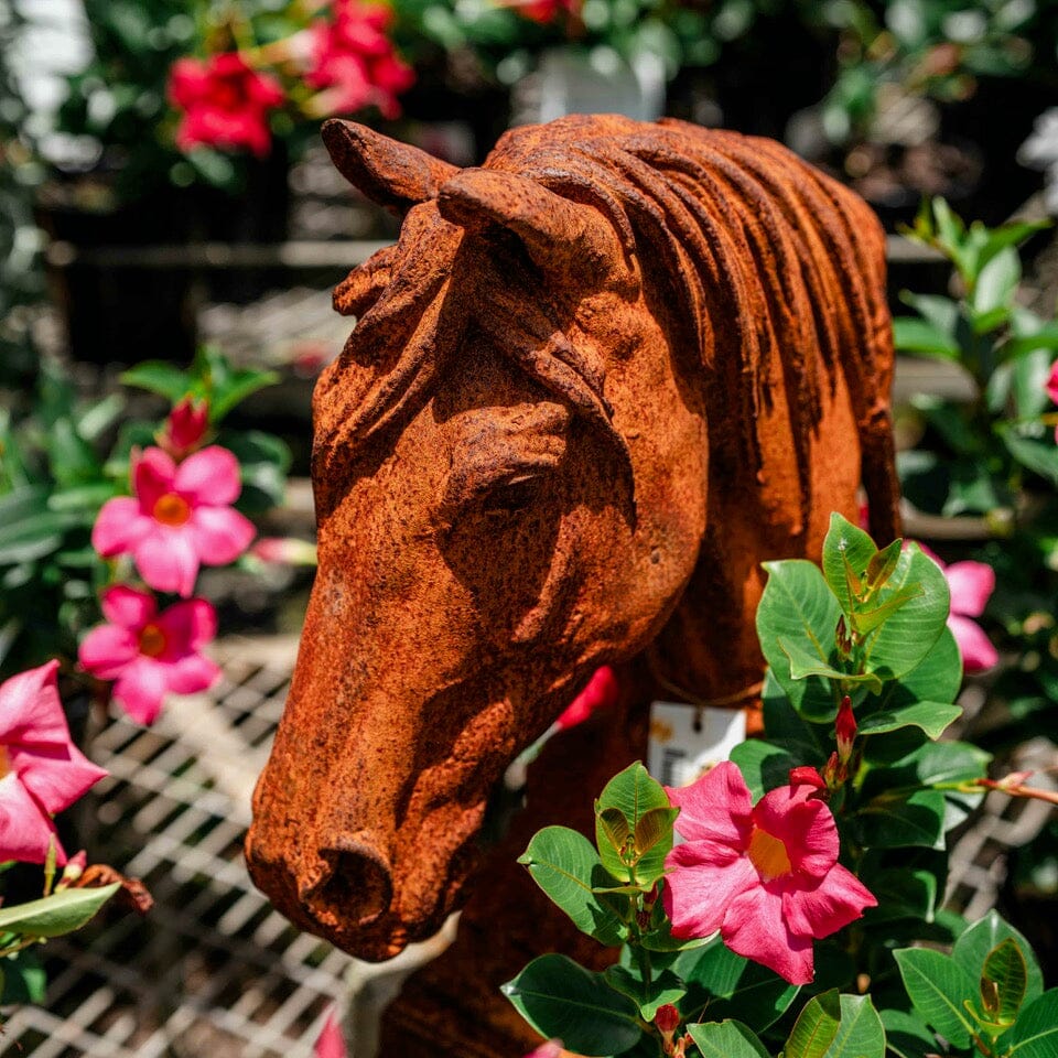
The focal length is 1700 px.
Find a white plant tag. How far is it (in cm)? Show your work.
Pixel: (690, 740)
Opposite edges: (647, 758), (745, 716)
Apparent size = sqrt((745 - 647)^2 + (758 - 716)^2) = 107 px
True size: about 4.5 cm
Distance = focal length * true size / apparent size = 1700 * 4.5 / 107 = 71.5 cm
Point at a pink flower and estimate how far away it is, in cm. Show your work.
Pixel: (759, 871)
Opposite edges: (680, 789), (821, 935)
Apparent size = sqrt((821 - 680)^2 + (935 - 789)^2) = 203 px
True size: about 6.7 cm
Distance = focal length * true size / apparent size = 1700 * 6.7 / 203 = 56.1 cm
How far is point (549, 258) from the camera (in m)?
0.572
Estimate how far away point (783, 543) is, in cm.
69.9
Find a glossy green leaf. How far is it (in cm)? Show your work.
Pixel: (802, 626)
Opposite edges: (789, 560), (813, 721)
Apparent size = sqrt((813 - 789)^2 + (721 - 560)^2) = 163 px
True size: about 5.9 cm
Distance = focal length * true size / apparent size = 1700 * 5.9 / 163 = 61.5 cm
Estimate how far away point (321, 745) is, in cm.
60.0
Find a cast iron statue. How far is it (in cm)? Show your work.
Pixel: (558, 473)
Opposite edges: (293, 916), (756, 142)
Apparent size = sqrt((756 - 293)^2 + (916 - 142)^2) = 902 px
True size: about 32.2 cm
Distance = focal length * true size / apparent size = 1700 * 32.2 / 902 = 60.7 cm
